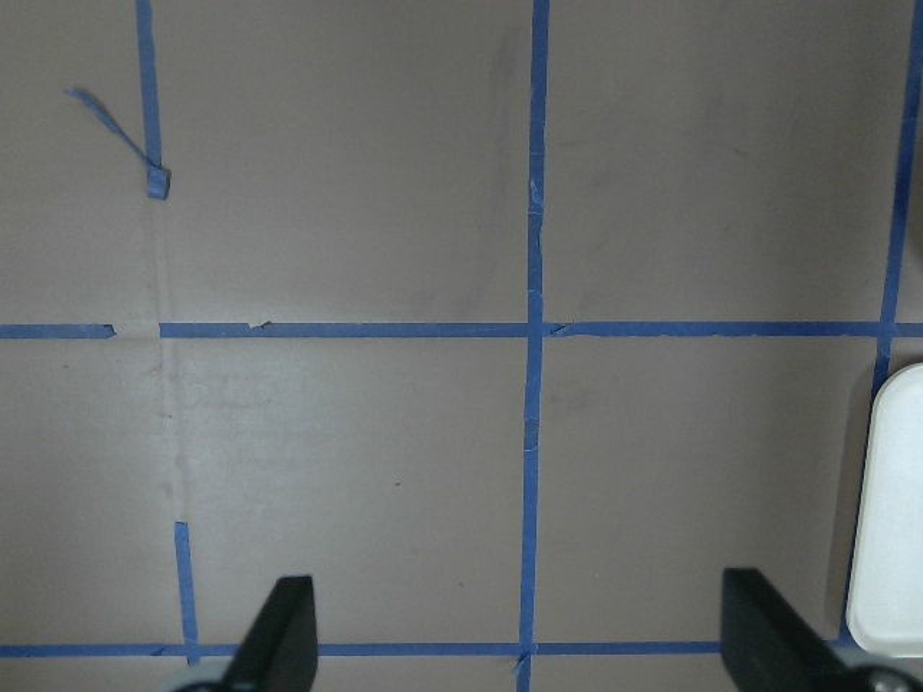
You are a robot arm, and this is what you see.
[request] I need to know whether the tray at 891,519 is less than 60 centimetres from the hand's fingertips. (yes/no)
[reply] yes
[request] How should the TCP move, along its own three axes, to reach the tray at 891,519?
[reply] 29.3 centimetres right, 10.1 centimetres down and 31.0 centimetres forward
